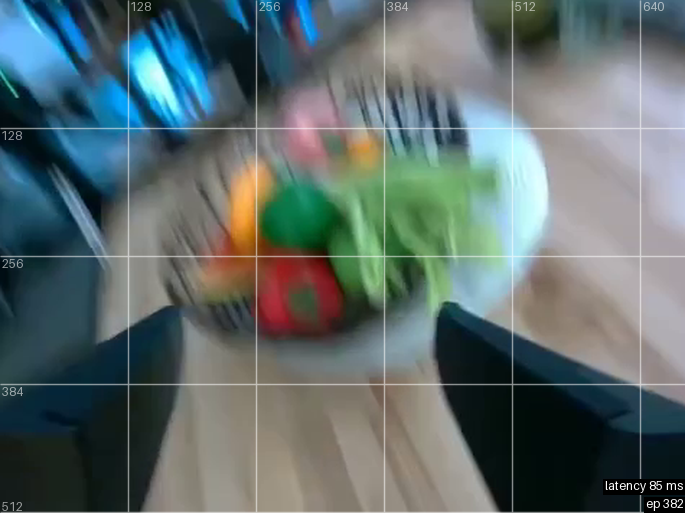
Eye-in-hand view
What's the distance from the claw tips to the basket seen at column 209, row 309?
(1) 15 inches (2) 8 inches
1
